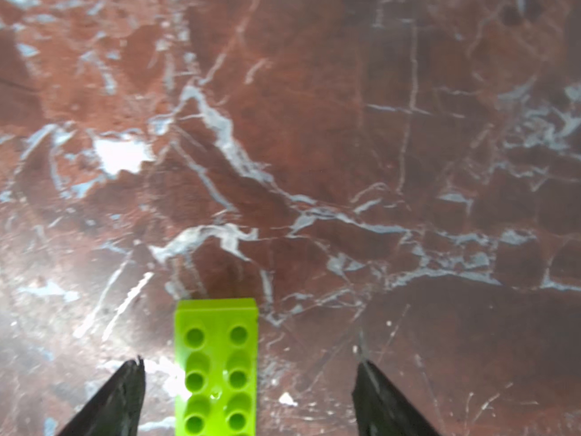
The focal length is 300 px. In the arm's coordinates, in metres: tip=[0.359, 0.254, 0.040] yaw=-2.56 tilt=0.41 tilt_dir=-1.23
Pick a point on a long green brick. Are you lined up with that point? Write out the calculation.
Long green brick: pixel (217, 396)
Going straight down, the gripper lands at: (243, 341)
Error right in the image ≈ -0.009 m
Error up in the image ≈ -0.021 m
Image right, in the arm's axes = (cos(yaw), sin(yaw)) = (cos(-2.56), sin(-2.56)) = (-0.836, -0.549)
Image up, in the arm's axes = (-sin(yaw), cos(yaw)) = (0.549, -0.836)
Move = error right * image right + error up * image up = -0.009 * (-0.836, -0.549) + (-0.021) * (0.549, -0.836) = (-0.004, 0.022) m
New position = tip + move = (0.359, 0.254) + (-0.004, 0.022) = (0.355, 0.276) m
Length of the move = sqrt((-0.004)^2 + 0.022^2) = 0.022 m
Lined up (within 0.02 m)? 0.022 >= 0.02, so no
